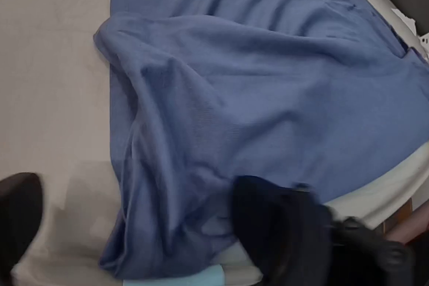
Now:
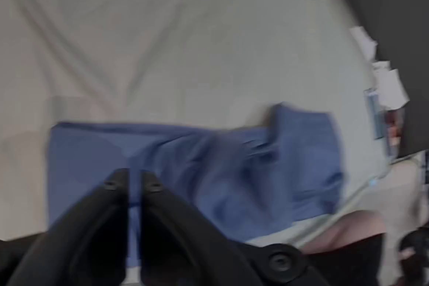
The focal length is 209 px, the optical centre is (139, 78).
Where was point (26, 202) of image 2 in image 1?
[91, 113]
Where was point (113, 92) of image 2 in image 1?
[196, 10]
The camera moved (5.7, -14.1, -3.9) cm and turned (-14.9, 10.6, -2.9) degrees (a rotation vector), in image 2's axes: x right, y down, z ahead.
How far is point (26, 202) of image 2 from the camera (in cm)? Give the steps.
In image 1: (91, 113)
Lens distortion: too large to triangulate
Depth ≈ 17.0 cm
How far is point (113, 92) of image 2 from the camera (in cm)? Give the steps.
In image 1: (196, 10)
Lens distortion: small
With the camera's turn undone = (196, 10) rotated by (14.9, -10.6, 2.9) degrees = (165, -51)
Disparity in y = -51 - 92 = -143 px
Pixels from centre = -51 - 78 = -129 px
Depth = (focal length × move down - pixels from centre × move ahead) / disparity = (209 × (-14.1) - (-129) × (-3.9)) / (-143) = (-2946.9 - 503.1) / (-143) = -3450 / (-143) = 24.1 cm
